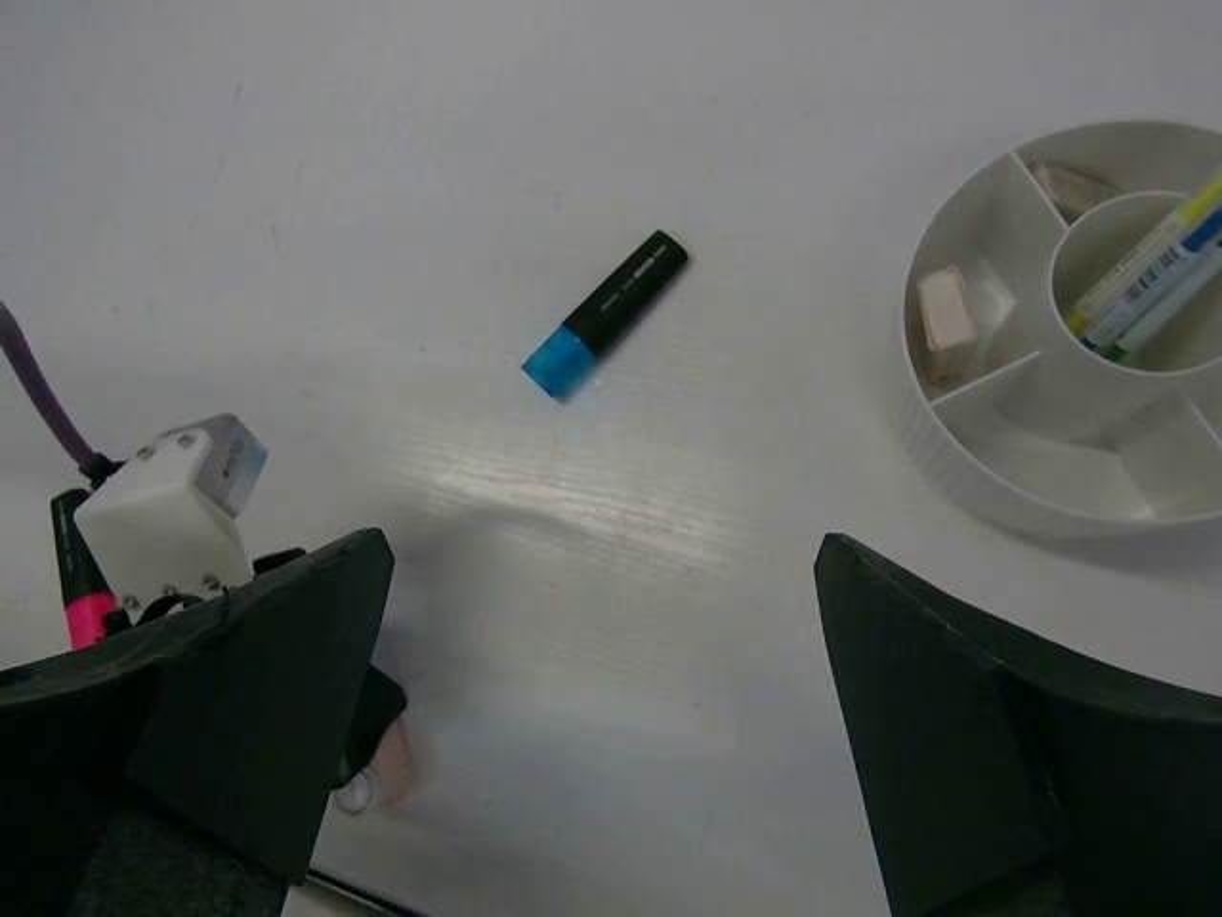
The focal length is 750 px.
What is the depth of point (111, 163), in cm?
51.9
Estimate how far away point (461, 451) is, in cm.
41.1
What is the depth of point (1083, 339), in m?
0.272
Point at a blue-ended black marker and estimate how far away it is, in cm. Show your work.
Pixel: (562, 363)
Edges: (540, 386), (675, 243)
Size in the image = √((675 - 540)² + (386 - 243)²) = 197 px
Real size ≈ 10.3 cm
Distance from the camera = focal length × real size / size in the image = 750 × 10.3 / 197 = 39.2 cm
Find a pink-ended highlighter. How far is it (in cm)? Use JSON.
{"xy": [83, 583], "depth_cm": 43.7}
